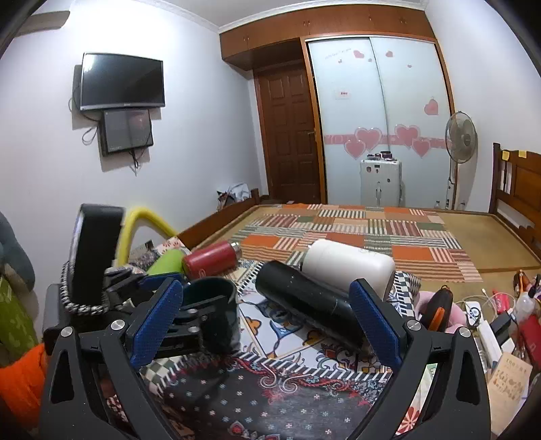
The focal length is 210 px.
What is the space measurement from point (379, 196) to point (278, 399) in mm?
1780

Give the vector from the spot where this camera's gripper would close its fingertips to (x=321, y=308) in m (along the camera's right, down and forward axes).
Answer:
(0.066, 0.061, 0.095)

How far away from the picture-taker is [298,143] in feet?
8.746

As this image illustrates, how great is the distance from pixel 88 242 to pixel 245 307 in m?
0.269

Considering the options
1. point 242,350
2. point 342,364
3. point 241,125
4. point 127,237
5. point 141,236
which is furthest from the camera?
point 241,125

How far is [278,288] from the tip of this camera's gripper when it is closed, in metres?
0.158

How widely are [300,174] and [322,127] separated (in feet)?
3.073

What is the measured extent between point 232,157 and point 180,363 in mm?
2379

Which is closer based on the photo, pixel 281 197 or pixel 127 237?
pixel 127 237

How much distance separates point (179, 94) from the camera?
1495 millimetres

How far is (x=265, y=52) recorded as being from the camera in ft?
6.282

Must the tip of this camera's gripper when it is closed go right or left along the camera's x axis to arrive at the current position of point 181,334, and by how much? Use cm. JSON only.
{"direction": "left", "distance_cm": 5.6}

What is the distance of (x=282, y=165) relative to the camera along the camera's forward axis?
2888mm

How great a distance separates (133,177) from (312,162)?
2.187 m

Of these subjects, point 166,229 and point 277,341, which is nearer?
point 277,341

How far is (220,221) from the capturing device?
1198mm

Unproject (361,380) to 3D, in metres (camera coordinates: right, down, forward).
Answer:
(0.106, 0.171, 0.164)

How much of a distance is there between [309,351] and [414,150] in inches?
85.31

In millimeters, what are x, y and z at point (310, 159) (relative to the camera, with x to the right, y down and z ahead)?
(623, -876, 2669)

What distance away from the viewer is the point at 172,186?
5.182 feet

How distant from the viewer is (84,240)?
0.286 ft

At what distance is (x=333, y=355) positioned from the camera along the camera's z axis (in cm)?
20.7

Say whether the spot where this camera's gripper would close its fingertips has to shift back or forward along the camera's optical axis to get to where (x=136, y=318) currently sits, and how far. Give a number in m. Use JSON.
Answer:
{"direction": "back", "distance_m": 0.060}

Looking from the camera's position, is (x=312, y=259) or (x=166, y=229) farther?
(x=166, y=229)

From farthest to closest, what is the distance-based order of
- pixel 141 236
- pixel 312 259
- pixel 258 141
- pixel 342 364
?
1. pixel 258 141
2. pixel 141 236
3. pixel 312 259
4. pixel 342 364

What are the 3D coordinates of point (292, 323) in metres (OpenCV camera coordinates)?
(0.041, 0.140, 0.272)

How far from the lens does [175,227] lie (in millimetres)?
1635
